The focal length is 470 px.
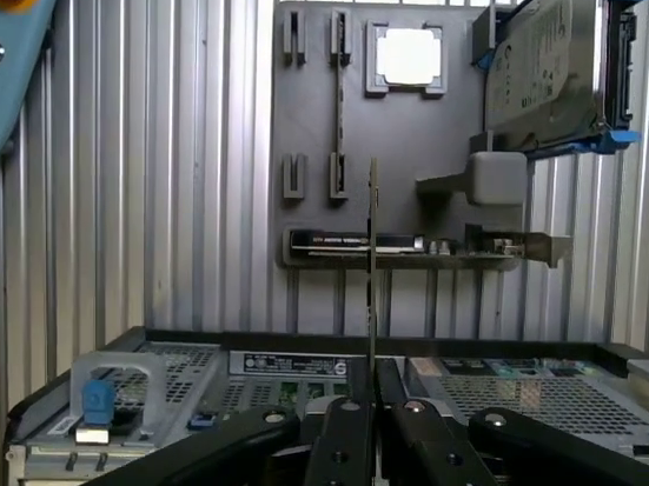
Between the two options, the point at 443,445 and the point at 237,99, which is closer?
the point at 443,445

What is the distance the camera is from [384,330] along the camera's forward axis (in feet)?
1.303

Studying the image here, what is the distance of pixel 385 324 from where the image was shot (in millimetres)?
397

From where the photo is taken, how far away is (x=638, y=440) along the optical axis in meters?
0.248

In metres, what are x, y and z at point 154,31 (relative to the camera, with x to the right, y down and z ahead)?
(-0.137, -0.172, 0.373)

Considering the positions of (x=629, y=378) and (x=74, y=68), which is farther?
(x=74, y=68)

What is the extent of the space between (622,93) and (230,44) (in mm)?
284

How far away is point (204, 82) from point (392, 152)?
0.539ft

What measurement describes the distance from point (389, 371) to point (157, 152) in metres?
0.306

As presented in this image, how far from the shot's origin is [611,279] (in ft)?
1.315

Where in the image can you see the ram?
[373,267]

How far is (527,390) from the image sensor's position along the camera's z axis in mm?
318

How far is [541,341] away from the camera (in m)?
0.383

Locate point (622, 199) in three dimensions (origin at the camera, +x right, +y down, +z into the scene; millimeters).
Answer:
(260, -38, 396)

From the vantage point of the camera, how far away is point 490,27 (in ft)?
1.106

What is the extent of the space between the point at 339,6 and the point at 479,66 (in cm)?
12.4

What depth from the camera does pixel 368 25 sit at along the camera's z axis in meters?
0.362

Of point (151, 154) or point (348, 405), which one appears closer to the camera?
point (348, 405)
